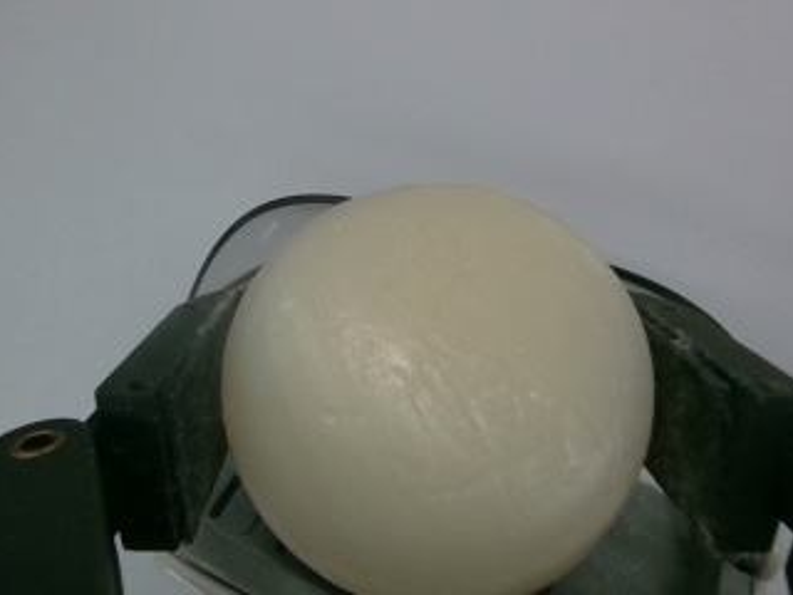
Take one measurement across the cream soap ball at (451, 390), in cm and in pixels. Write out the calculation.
True span ≈ 6.0 cm
Endpoints: (224, 390), (650, 390)
Span in the image = 650 - 224 = 426 px
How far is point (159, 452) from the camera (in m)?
0.07
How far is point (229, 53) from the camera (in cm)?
26.0
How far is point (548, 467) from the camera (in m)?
0.07
